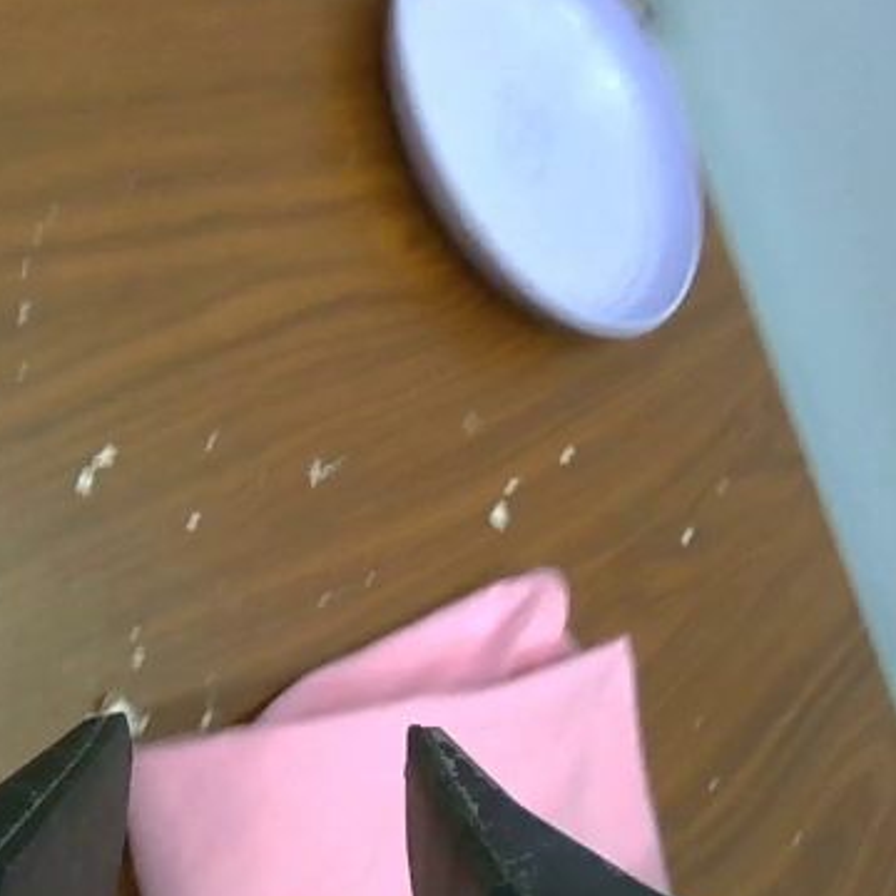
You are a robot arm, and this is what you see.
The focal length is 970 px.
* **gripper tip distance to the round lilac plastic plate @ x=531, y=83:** 0.407 metres
